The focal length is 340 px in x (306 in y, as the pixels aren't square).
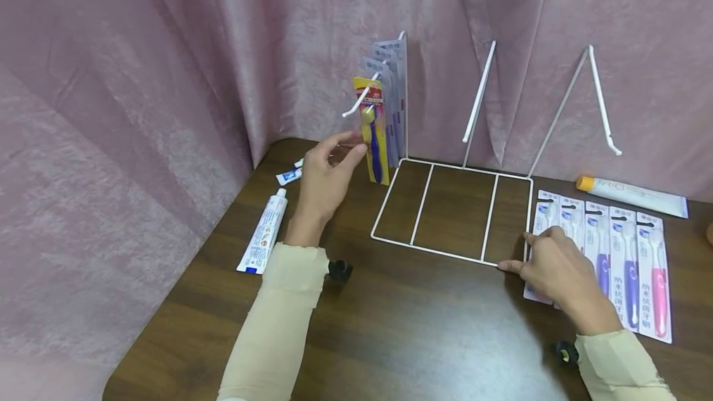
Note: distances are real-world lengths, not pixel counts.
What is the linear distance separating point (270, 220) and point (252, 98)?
23.5 centimetres

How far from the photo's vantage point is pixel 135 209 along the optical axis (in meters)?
0.482

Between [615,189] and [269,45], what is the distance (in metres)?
0.634

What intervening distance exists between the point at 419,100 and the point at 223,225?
17.41 inches

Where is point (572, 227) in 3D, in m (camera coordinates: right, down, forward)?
(0.366, 0.051, 0.557)

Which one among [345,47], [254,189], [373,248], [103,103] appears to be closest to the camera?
[103,103]

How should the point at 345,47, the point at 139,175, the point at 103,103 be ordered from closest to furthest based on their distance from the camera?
the point at 103,103, the point at 139,175, the point at 345,47

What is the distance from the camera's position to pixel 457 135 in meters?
0.604

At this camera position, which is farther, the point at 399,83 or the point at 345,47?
the point at 345,47

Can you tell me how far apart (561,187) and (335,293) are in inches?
18.13

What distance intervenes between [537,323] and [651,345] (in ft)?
0.460

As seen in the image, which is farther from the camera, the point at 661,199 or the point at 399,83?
the point at 661,199

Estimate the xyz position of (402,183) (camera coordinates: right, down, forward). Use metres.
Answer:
(0.090, -0.036, 0.662)

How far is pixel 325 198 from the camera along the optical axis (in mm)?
437

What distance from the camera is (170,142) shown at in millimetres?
527

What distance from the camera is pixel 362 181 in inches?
26.79

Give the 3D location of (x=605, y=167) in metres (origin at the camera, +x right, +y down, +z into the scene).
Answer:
(0.427, -0.062, 0.562)

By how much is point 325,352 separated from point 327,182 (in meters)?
0.274

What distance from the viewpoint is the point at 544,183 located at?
619 millimetres

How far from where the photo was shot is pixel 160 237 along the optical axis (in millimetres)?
539

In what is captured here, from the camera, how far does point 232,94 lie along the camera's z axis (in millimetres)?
618

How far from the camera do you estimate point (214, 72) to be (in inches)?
22.27
